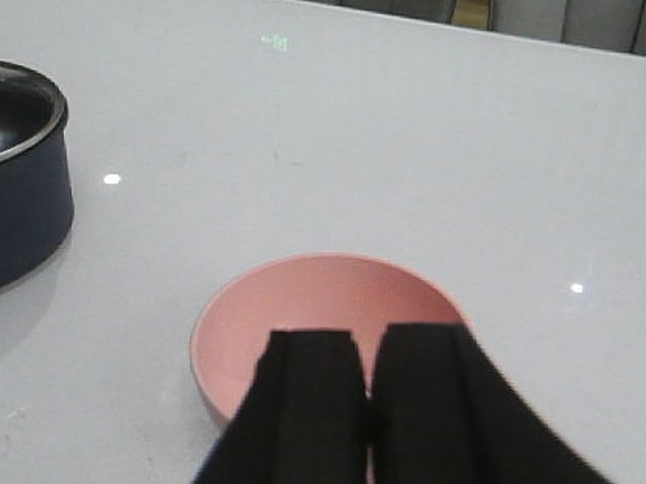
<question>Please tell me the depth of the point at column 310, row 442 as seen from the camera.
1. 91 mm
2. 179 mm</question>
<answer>1. 91 mm</answer>
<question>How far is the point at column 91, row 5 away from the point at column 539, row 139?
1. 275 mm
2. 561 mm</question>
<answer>2. 561 mm</answer>
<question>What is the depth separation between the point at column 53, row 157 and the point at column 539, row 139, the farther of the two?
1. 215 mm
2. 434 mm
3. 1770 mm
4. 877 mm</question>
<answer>1. 215 mm</answer>
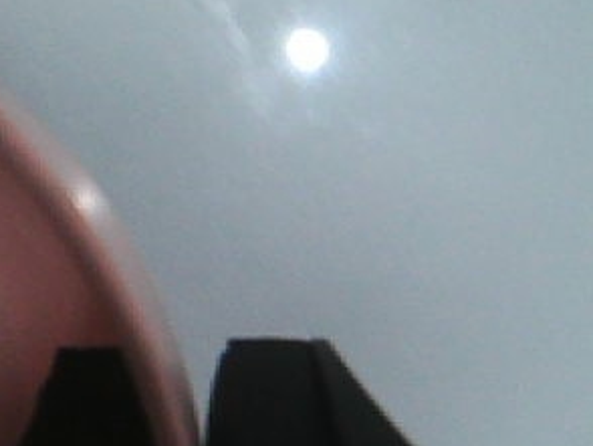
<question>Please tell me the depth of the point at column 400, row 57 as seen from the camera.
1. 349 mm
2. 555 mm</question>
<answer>1. 349 mm</answer>
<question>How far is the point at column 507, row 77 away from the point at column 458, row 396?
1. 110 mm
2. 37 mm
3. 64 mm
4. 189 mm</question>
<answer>1. 110 mm</answer>
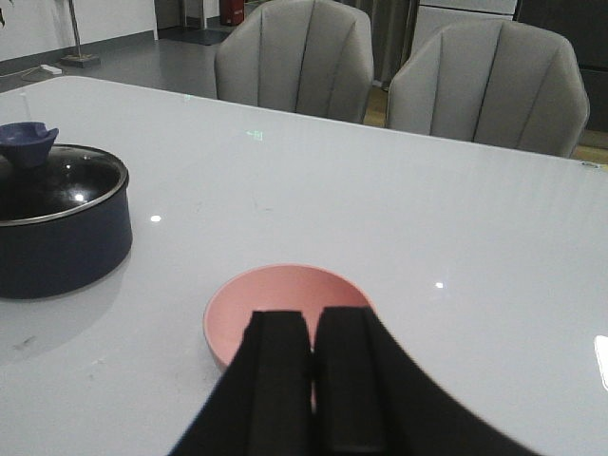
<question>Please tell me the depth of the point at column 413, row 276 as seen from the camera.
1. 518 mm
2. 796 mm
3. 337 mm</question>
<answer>1. 518 mm</answer>
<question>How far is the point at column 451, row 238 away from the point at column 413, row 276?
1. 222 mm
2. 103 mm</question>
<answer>2. 103 mm</answer>
